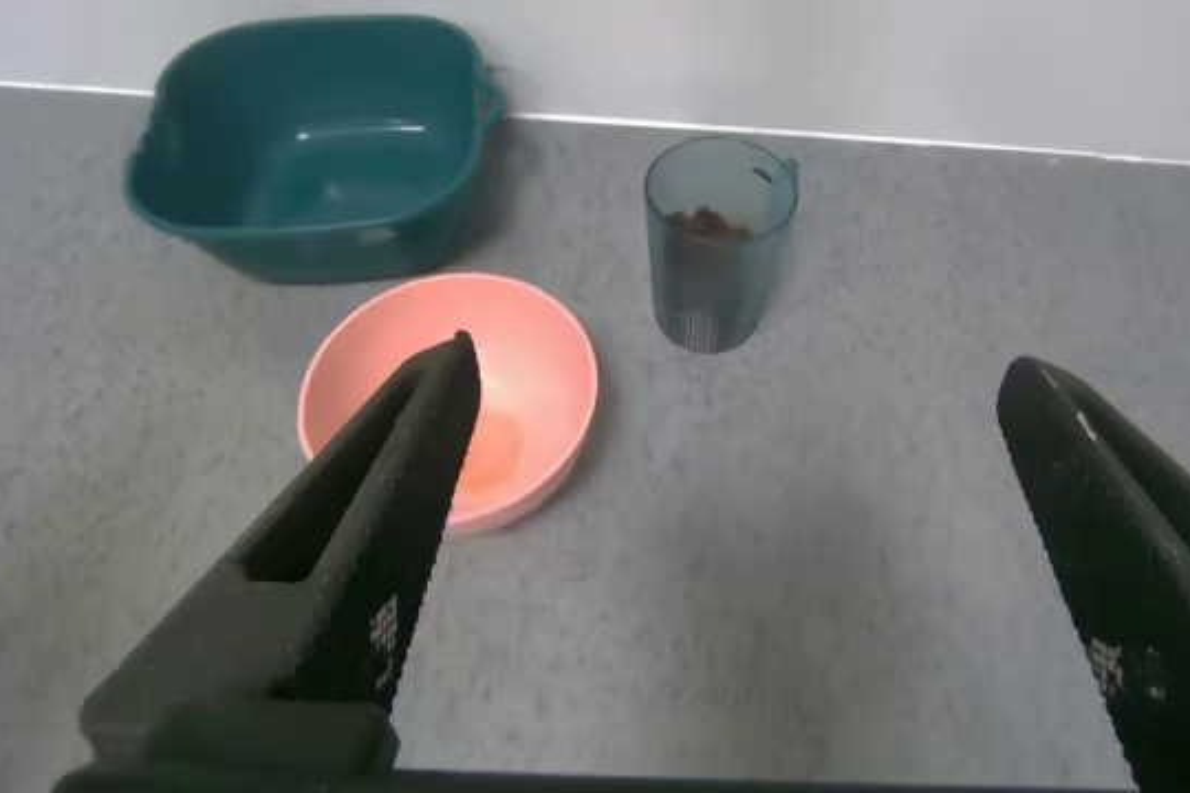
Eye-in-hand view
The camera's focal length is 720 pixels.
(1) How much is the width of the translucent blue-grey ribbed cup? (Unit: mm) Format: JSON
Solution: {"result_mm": 73}
